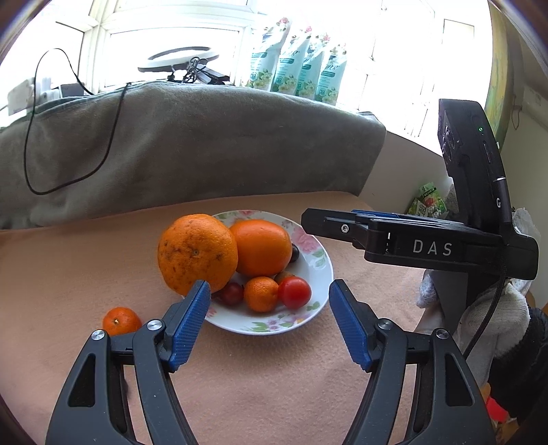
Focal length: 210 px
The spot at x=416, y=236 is sixteen centimetres above the tabletop.
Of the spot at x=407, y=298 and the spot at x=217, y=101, the spot at x=217, y=101 is higher.
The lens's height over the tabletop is twenty centimetres.
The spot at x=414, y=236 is sixteen centimetres above the tabletop.
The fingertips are nine centimetres off the tabletop.
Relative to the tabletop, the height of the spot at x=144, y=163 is nine centimetres.
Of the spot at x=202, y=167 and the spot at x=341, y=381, the spot at x=341, y=381 is lower.
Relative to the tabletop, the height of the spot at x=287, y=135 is twelve centimetres.
